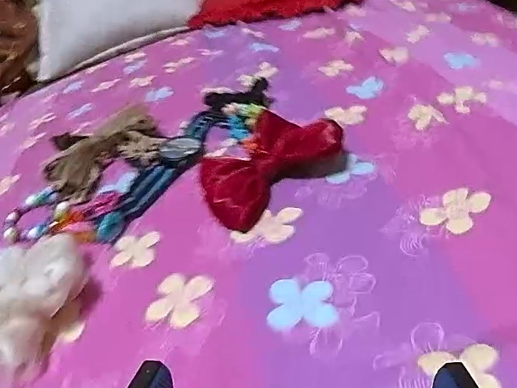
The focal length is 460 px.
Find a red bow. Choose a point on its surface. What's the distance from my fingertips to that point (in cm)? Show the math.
Where the fingertips would meet: pixel (297, 377), depth ≈ 12.9 cm
Red bow: pixel (283, 147), depth ≈ 31.3 cm
Forward = object depth − fingertip depth = 31.3 − 12.9 = 18.4 cm
Right of the fingertips ≈ -0.9 cm
Down from the fingertips ≈ -11.0 cm
Total distance = √(forward² + right² + down²) = √(18.4² + (-0.9)² + (-11.0)²) = 21.5 cm
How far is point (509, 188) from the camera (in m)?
0.267
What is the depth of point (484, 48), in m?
0.449
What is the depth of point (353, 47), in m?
0.493
